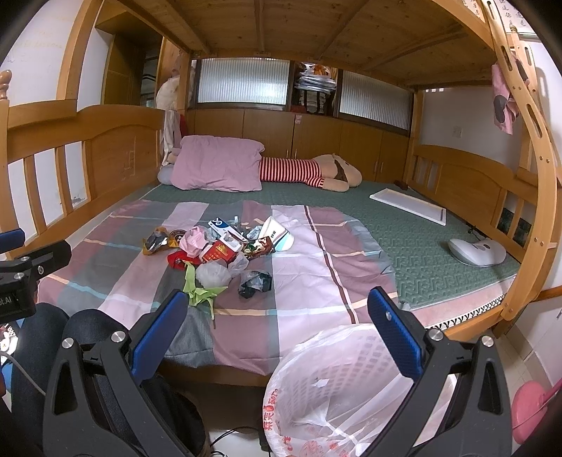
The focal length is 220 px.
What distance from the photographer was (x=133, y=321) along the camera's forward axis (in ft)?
1.013

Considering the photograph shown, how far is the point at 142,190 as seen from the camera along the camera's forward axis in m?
0.979

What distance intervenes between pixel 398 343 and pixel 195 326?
34.6cm

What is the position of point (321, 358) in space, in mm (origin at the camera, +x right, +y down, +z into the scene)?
(69, 211, 301)

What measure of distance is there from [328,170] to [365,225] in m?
0.602

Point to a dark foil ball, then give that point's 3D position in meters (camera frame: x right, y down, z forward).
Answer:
(255,282), at (-0.047, 0.110, 0.426)

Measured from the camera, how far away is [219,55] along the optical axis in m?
1.191

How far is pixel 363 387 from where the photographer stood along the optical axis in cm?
31.6

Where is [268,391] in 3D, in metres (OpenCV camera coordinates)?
(-0.013, 0.200, 0.211)

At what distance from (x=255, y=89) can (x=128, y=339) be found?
1795mm

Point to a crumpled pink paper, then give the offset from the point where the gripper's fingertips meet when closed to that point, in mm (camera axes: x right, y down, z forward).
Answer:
(194, 241), offset (-205, -5, 368)

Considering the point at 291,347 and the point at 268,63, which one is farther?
the point at 268,63

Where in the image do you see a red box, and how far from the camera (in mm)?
(220,251), 497 mm

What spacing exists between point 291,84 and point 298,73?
203 millimetres

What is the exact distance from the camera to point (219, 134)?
1.508m

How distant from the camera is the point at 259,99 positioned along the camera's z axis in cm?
148.5

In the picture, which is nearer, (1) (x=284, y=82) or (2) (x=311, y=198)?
(2) (x=311, y=198)

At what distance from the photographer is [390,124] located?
1.568 m

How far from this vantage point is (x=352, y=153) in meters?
1.627

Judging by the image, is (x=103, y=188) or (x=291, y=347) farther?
(x=103, y=188)

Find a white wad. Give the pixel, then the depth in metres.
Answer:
[212,274], 0.415 metres

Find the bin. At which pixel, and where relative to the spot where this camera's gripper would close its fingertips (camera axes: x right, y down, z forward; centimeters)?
[333,386], offset (11.0, 28.6, 21.4)
